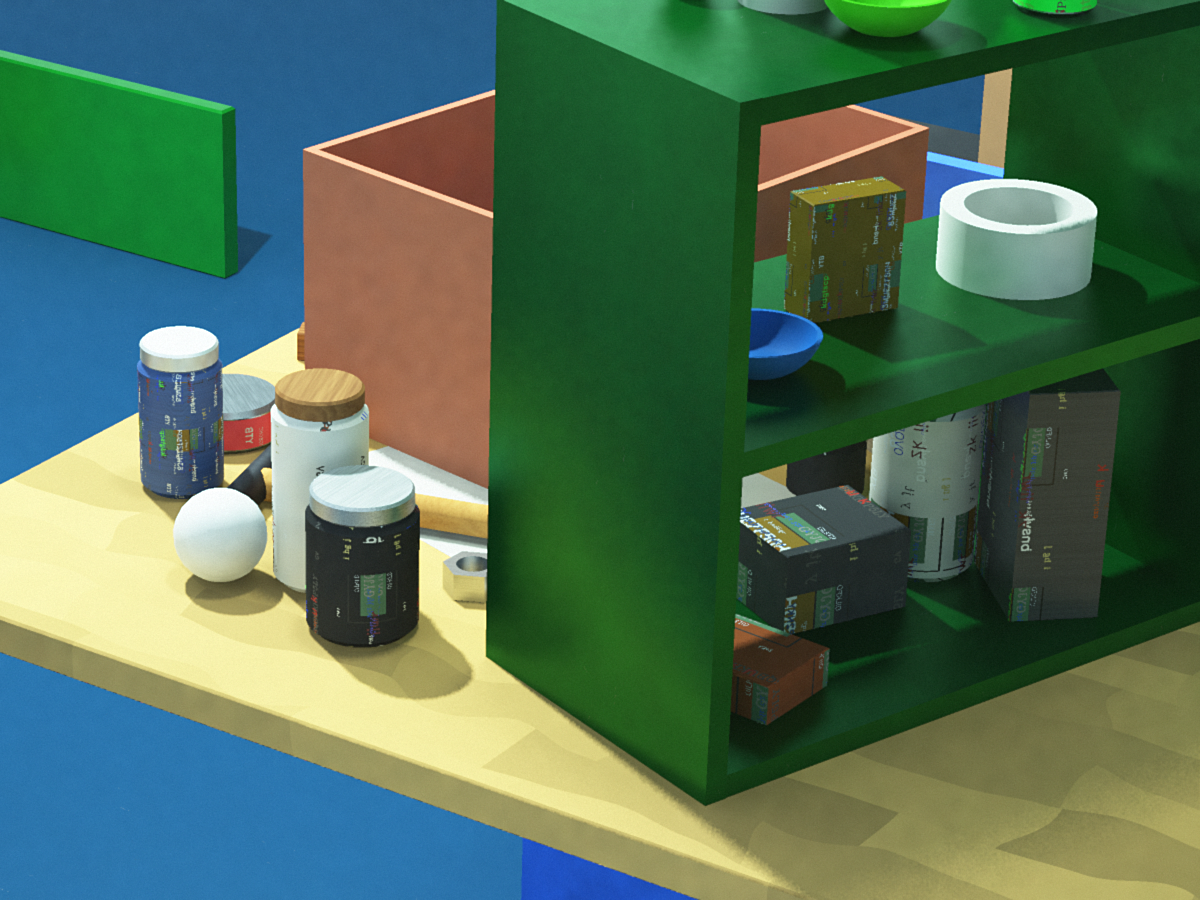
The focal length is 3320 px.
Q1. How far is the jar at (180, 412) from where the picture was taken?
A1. 2.46 meters

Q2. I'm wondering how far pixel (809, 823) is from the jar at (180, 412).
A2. 0.63 meters

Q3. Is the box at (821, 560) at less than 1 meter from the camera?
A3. No

